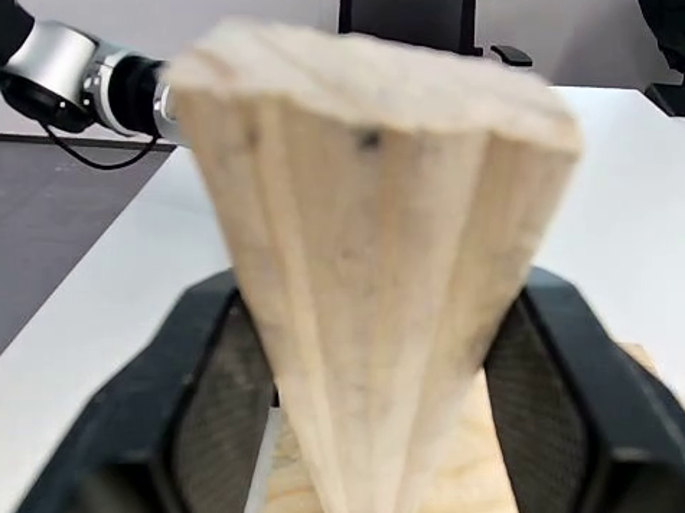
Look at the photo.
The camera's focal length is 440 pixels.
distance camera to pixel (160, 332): 0.07 metres
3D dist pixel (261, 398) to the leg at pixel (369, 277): 0.03 metres
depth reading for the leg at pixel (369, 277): 0.06 metres
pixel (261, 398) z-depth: 0.08 metres
